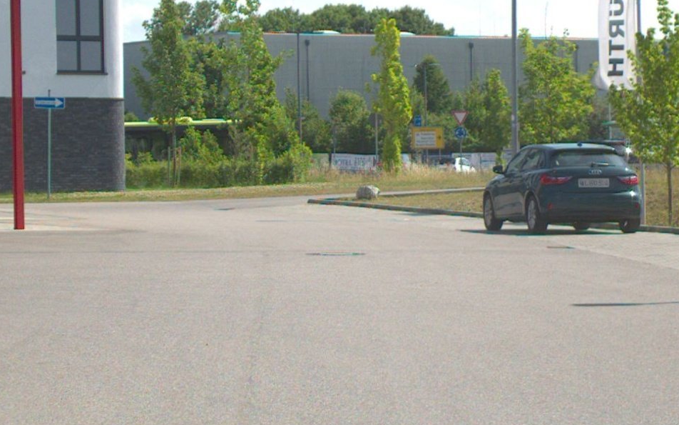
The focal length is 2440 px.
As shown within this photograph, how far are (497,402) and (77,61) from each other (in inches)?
2350

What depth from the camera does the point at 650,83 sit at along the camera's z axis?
54682mm

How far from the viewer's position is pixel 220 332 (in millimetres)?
18659

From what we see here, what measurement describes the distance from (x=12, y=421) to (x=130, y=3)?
6136cm

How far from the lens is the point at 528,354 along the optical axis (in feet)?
54.5

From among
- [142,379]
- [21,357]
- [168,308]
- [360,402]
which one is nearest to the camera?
[360,402]

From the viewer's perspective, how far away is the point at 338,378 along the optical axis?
15.1m

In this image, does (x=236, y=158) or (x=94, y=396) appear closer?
(x=94, y=396)

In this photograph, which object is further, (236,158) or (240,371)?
(236,158)

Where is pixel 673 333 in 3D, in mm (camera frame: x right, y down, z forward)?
(2495, 900, 18311)

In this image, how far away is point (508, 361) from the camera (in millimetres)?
16106

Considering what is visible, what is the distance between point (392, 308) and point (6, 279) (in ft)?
18.9

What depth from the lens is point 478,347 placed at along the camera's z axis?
17189mm

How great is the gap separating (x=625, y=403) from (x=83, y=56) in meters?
60.3

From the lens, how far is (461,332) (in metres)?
18.5

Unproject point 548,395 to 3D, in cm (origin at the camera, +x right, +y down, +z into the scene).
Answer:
(120, 104, 1409)

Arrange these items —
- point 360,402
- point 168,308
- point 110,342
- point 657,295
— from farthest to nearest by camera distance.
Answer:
point 657,295 → point 168,308 → point 110,342 → point 360,402

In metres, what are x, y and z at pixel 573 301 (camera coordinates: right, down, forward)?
(2.09, 0.78, 21.86)

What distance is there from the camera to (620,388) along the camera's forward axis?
14.4m

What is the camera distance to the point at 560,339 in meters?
17.7

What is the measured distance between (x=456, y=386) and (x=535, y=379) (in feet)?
2.26

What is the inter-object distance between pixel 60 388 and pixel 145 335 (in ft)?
12.6

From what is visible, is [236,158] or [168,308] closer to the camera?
[168,308]
